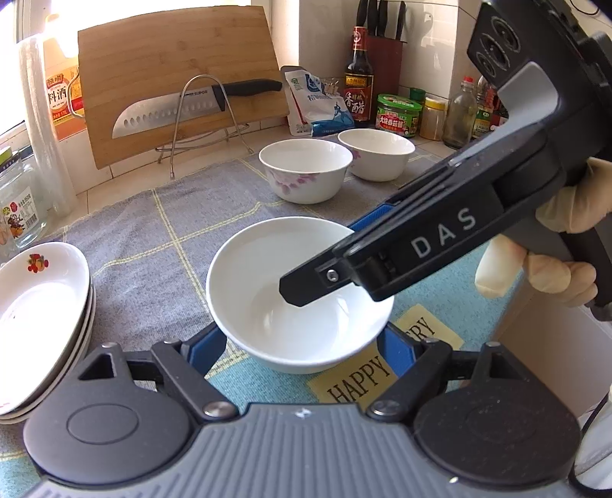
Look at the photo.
In this wrist-camera shot, is the cutting board seen at <132, 59> to the right or the left of the white bowl seen at <306, 184>?
=> Left
Pretend the robot grabs the cutting board seen at <132, 59> and brings it to the knife block seen at <383, 51>. Does the gripper carry it left or right in the frame?
=> Right
The white bowl seen at <306, 184> narrower than 0.04 meters? True or false?
=> False
To drag the white bowl seen at <306, 184> across to the knife block seen at <383, 51>, does it go up or down in the image?
=> Up
